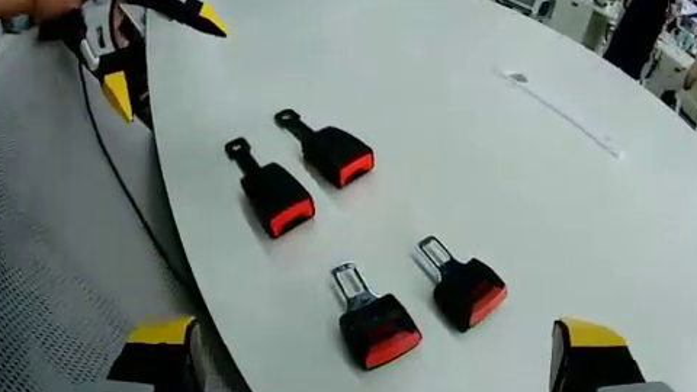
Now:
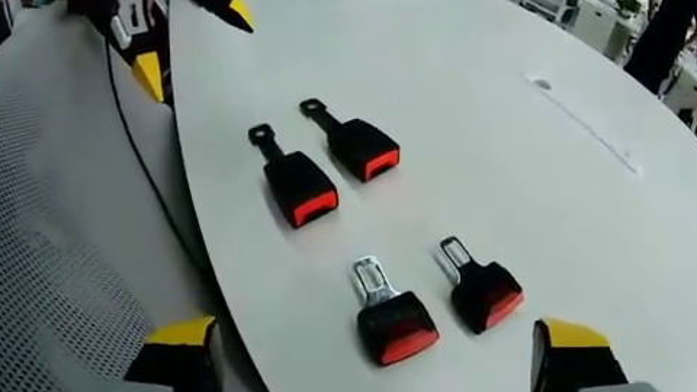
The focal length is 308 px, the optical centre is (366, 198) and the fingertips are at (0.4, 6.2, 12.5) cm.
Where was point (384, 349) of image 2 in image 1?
[367, 353]
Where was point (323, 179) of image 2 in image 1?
[298, 188]
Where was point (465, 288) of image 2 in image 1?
[447, 287]
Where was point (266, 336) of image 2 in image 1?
[251, 347]
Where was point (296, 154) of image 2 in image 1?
[272, 165]
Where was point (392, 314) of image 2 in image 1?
[373, 317]
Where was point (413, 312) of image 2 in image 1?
[394, 315]
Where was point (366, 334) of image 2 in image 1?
[349, 339]
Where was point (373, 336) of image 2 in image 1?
[356, 340]
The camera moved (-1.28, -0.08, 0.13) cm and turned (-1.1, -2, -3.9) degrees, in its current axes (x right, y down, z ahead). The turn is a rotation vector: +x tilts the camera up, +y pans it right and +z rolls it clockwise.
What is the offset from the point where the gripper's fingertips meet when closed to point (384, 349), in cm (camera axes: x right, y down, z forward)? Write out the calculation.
Match in image 1: (367, 353)
Lens distortion: too large to triangulate
Depth ≈ 20.3 cm
Right of the camera ≈ 1.3 cm
Down from the camera ≈ 11.0 cm
From the fingertips = (right, down, depth) - fingertips = (1.3, 11.0, 20.3) - (0.4, 6.2, 12.5) = (0.9, 4.8, 7.8) cm
Is that point where the fingertips would close? no
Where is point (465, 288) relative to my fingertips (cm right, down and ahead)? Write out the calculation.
Match in image 1: (447, 287)
Lens distortion: too large to triangulate
Depth ≈ 23.9 cm
Right of the camera ≈ 8.2 cm
Down from the camera ≈ 7.5 cm
From the fingertips = (right, down, depth) - fingertips = (8.2, 7.5, 23.9) - (0.4, 6.2, 12.5) = (7.8, 1.3, 11.4) cm
Is that point where the fingertips would close? no
